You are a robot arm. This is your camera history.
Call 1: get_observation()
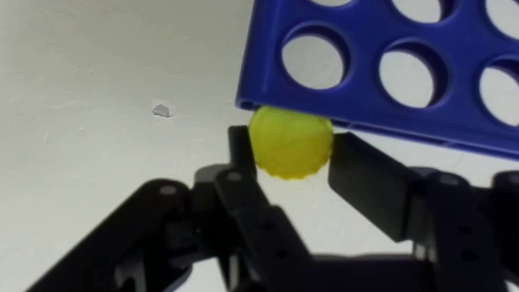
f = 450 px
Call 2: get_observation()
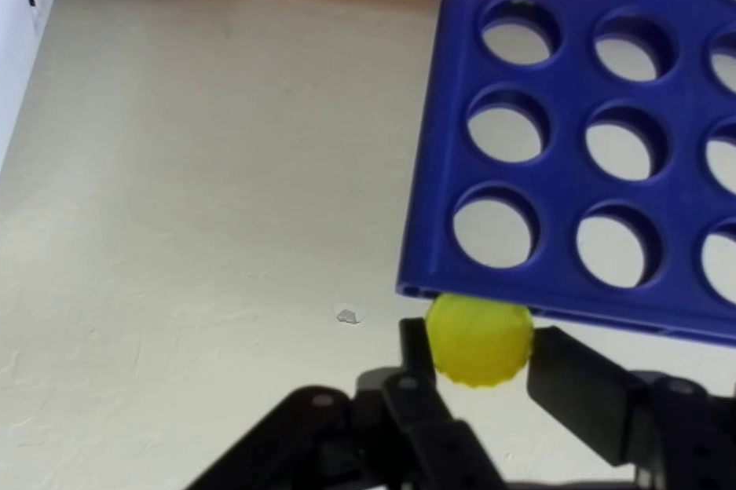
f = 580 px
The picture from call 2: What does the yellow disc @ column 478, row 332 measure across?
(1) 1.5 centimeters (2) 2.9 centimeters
(2) 2.9 centimeters
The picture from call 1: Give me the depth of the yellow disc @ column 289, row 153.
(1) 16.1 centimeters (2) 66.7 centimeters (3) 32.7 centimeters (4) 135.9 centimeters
(1) 16.1 centimeters
